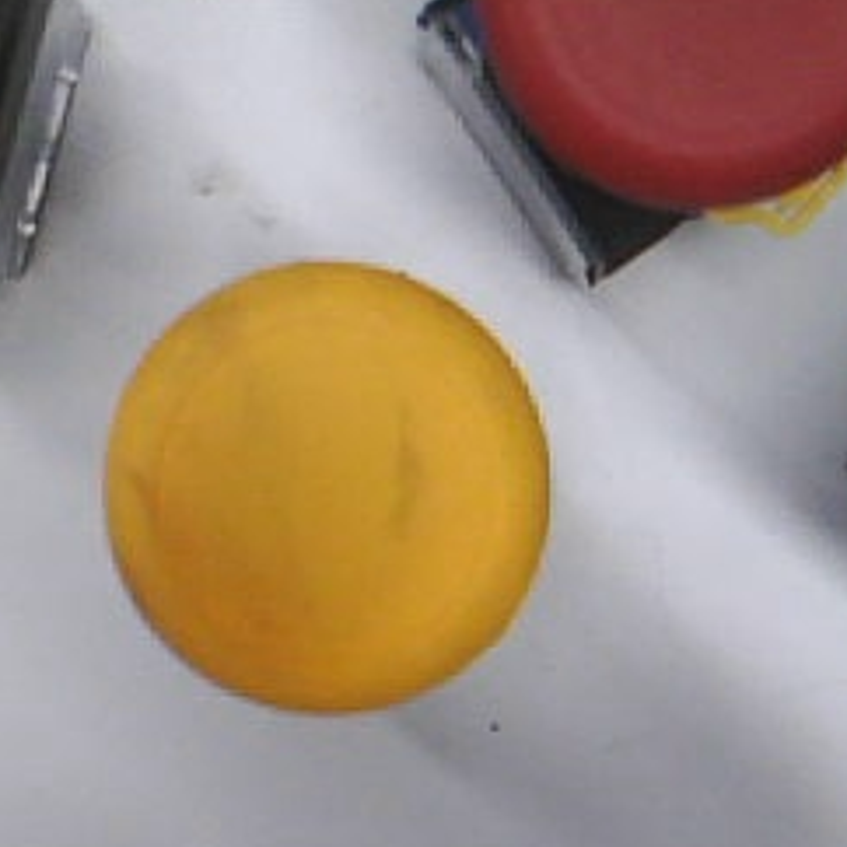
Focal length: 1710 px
**If I'm facing the camera, should I look to my right or left of the red button at pixel (x=705, y=29) to find the yellow button at pixel (x=330, y=474)?
Options: left | right**
right

**If the photo were rotated 180 degrees, which side of the red button at pixel (x=705, y=29) would the yellow button at pixel (x=330, y=474) be on, right or left?
Options: left | right**
right

